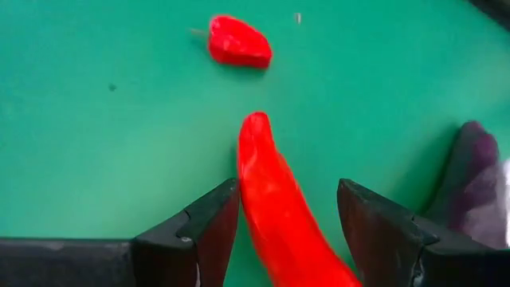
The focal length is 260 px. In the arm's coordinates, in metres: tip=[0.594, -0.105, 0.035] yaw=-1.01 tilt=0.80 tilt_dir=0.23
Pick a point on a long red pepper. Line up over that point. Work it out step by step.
Long red pepper: at (275, 207)
Spot straight below the gripper: (276, 193)
Gap right in the picture ≈ -0.001 m
Gap up in the picture ≈ -0.006 m
Picture right, in the arm's axes = (cos(yaw), sin(yaw)) = (cos(-1.01), sin(-1.01)) = (0.532, -0.847)
Picture up, in the arm's axes = (-sin(yaw), cos(yaw)) = (0.847, 0.532)
Move = gap right * picture right + gap up * picture up = -0.001 * (0.532, -0.847) + (-0.006) * (0.847, 0.532) = (-0.006, -0.002) m
Target = tip + move = (0.594, -0.105) + (-0.006, -0.002) = (0.588, -0.107) m
Distance to move = sqrt((-0.006)^2 + (-0.002)^2) = 0.006 m
Lined up already (within 0.02 m)? 0.006 < 0.02, so yes
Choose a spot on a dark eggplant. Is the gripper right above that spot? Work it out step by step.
Dark eggplant: at (474, 187)
Spot straight below the gripper: (276, 193)
Gap right in the picture ≈ 0.136 m
Gap up in the picture ≈ 0.013 m
Picture right, in the arm's axes = (cos(yaw), sin(yaw)) = (cos(-1.01), sin(-1.01)) = (0.532, -0.847)
Picture up, in the arm's axes = (-sin(yaw), cos(yaw)) = (0.847, 0.532)
Move = gap right * picture right + gap up * picture up = 0.136 * (0.532, -0.847) + 0.013 * (0.847, 0.532) = (0.083, -0.108) m
Target = tip + move = (0.594, -0.105) + (0.083, -0.108) = (0.677, -0.213) m
Distance to move = sqrt(0.083^2 + (-0.108)^2) = 0.136 m
Lined up (within 0.02 m)? 0.136 >= 0.02, so no
